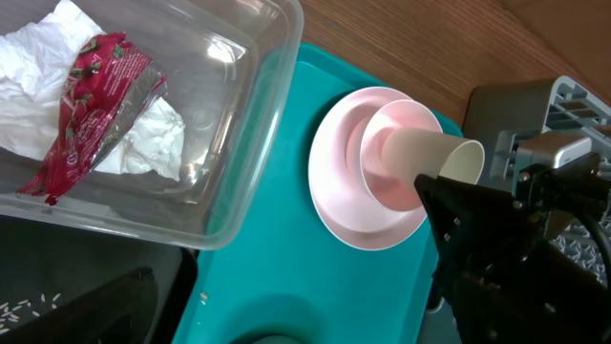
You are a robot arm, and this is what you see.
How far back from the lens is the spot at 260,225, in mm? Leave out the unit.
324
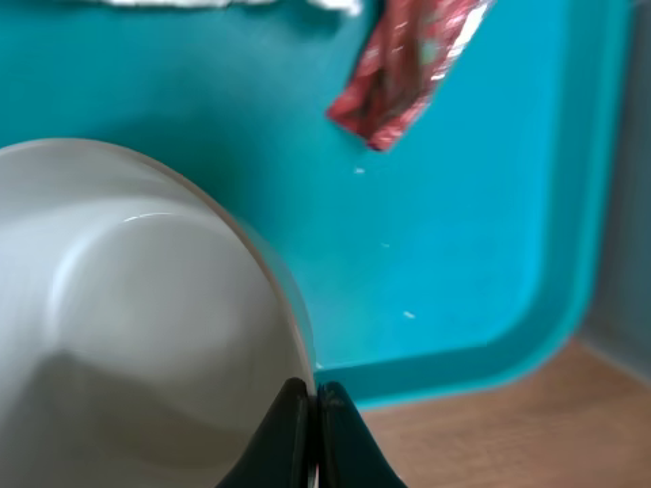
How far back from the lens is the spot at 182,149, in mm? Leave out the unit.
164
